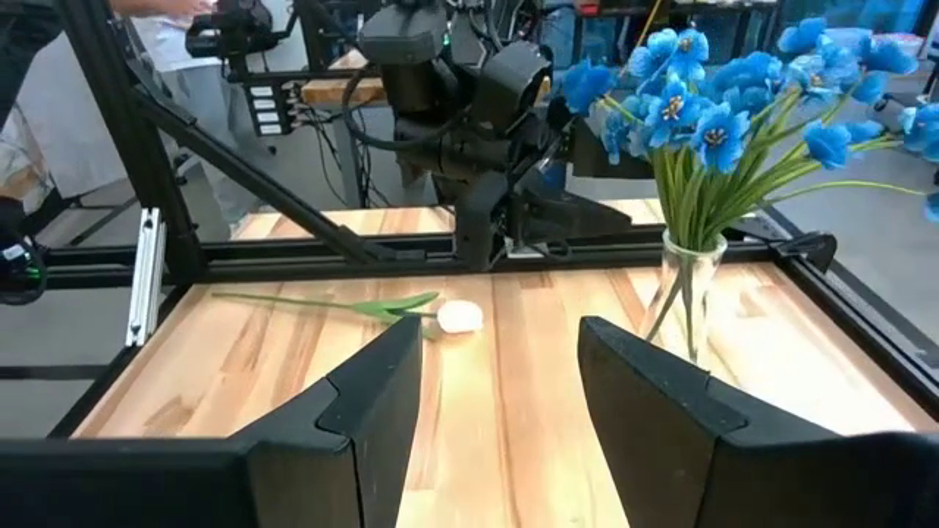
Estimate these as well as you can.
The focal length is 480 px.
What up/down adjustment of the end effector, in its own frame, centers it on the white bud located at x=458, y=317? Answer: down by 179 millimetres
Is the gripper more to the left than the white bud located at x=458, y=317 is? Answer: no
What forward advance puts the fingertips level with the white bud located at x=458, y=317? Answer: 355 millimetres
